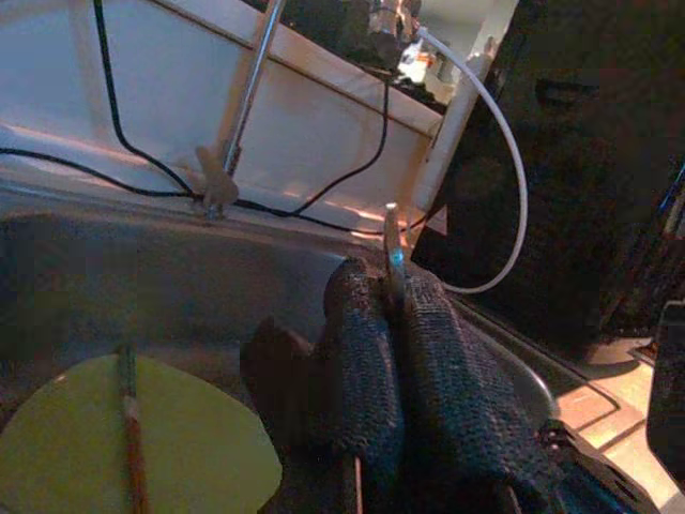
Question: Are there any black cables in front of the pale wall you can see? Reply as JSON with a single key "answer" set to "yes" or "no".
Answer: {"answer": "yes"}

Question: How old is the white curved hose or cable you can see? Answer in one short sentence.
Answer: I can't tell its age from a photo.

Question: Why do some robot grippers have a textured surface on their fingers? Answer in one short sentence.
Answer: The texture adds grip, so held objects are less likely to slip.

Question: What's the range from the camera to the point at (192,235) in mm? Digits only.
Answer: 457

Question: How far are the chopstick-like stick at (128,423) and the point at (271,110) from each other in mm? Digits only.
Answer: 384

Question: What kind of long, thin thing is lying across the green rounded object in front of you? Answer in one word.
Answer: Stick

Question: Which sits further from the lens, the chopstick-like stick at (128,423) or the point at (188,198)?
Answer: point at (188,198)

